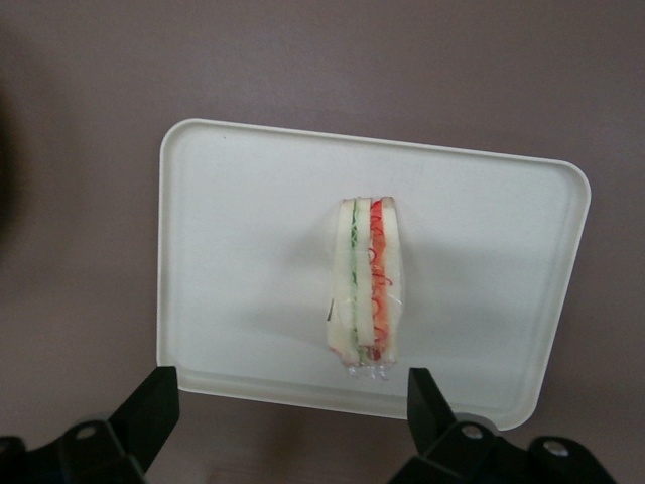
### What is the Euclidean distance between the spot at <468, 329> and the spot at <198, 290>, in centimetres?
The vector from the spot at <468, 329> to the spot at <198, 290> has a length of 26.4 centimetres.

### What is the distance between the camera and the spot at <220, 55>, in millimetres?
Seen from the camera, the spot at <220, 55> lies at a depth of 333 millimetres.

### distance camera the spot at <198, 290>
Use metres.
The spot at <198, 290> appears at a camera distance of 0.379 metres.

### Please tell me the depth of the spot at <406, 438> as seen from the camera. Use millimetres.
The range from the camera to the spot at <406, 438> is 405 millimetres.

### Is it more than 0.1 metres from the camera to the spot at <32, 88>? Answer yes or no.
Yes.

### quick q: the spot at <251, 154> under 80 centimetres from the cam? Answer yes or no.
Yes.

